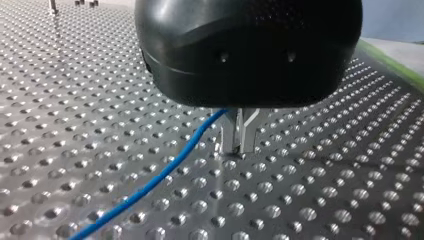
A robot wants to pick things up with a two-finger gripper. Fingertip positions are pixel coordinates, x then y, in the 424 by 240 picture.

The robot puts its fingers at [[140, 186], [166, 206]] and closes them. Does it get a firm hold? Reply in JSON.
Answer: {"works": true}

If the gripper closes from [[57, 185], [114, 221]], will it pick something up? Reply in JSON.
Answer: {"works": false, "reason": "slips"}

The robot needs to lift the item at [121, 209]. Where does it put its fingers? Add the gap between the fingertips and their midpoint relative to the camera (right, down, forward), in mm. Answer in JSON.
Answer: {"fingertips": [[148, 172], [183, 198]], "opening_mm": 29, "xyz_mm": [-27, 30, 166]}

